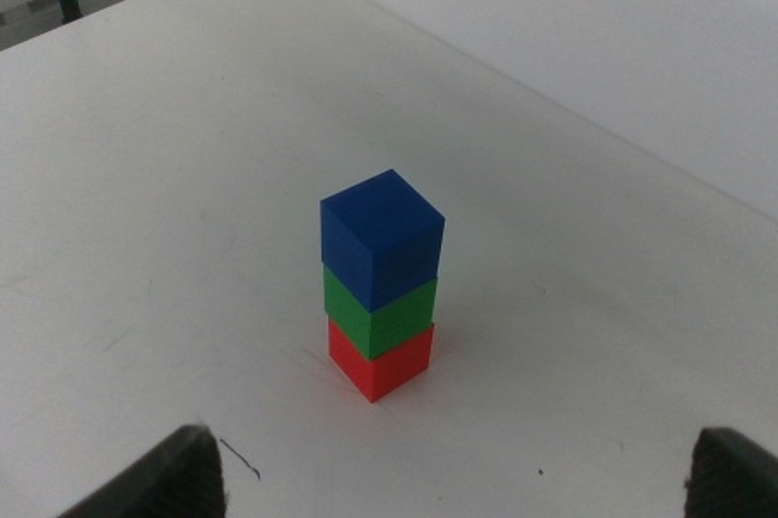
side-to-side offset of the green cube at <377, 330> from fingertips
From here, 3.0 centimetres to the left.
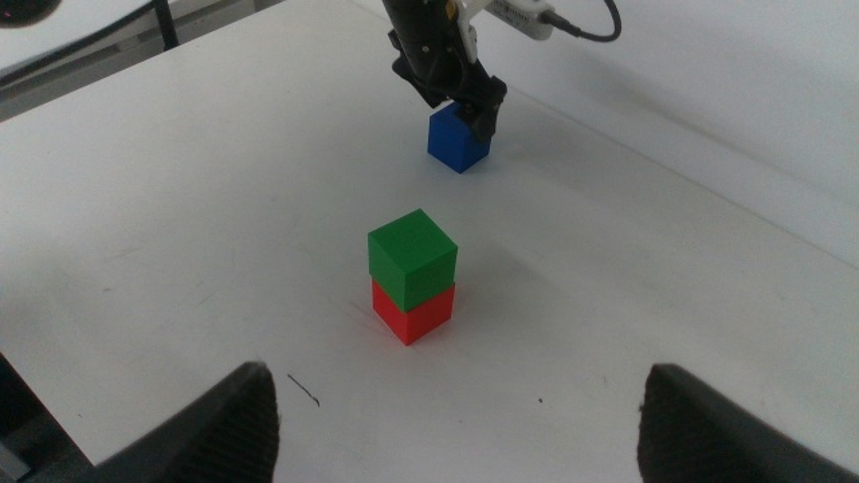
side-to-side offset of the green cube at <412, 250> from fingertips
From here, 1.9 centimetres to the left.
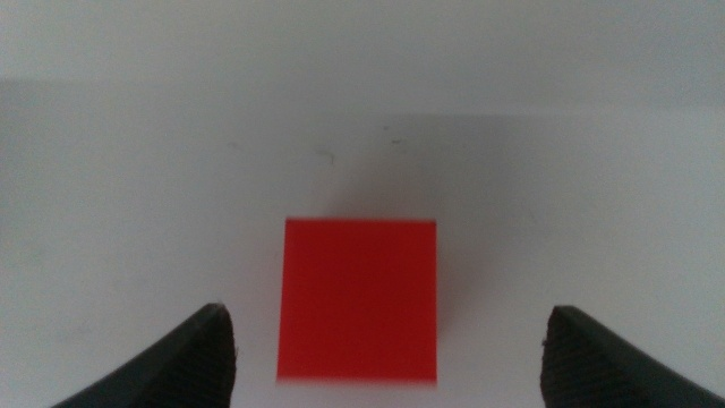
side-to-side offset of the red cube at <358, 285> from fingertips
From here, 0.7 centimetres to the left.
